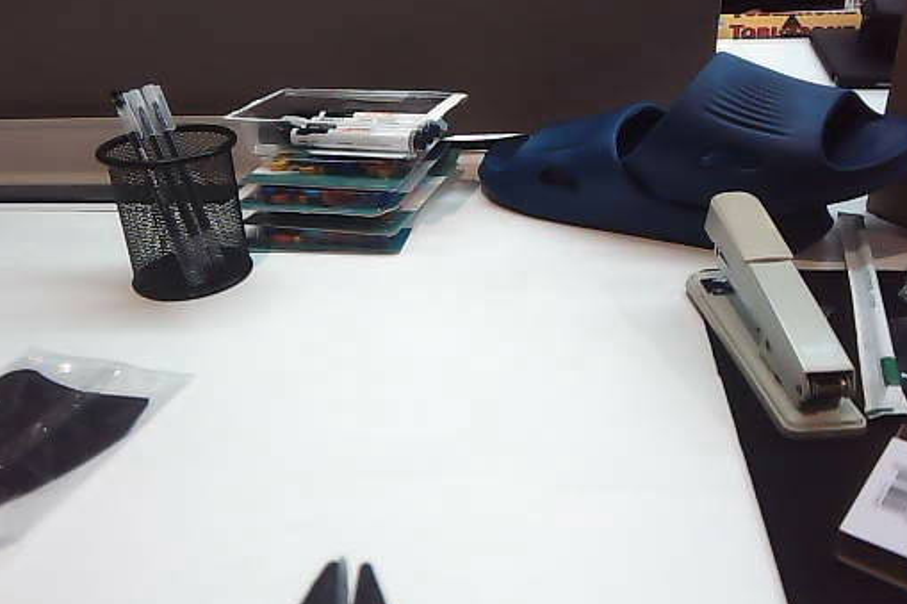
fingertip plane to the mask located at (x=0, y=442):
0.24m
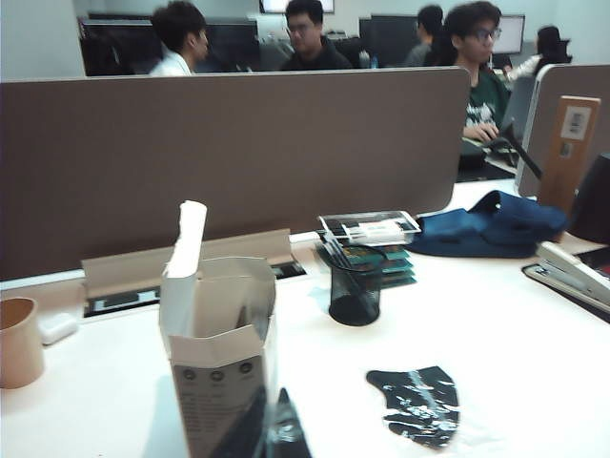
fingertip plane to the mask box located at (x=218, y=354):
0.19m
